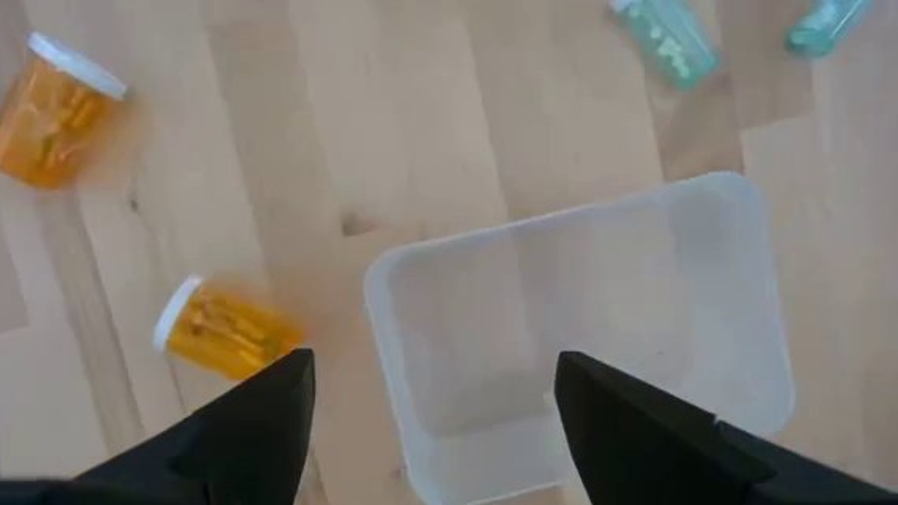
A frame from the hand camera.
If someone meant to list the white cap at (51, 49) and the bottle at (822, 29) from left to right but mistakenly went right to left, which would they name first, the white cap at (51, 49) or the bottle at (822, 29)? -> the bottle
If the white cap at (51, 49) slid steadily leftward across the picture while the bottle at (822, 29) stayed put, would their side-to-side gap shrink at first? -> no
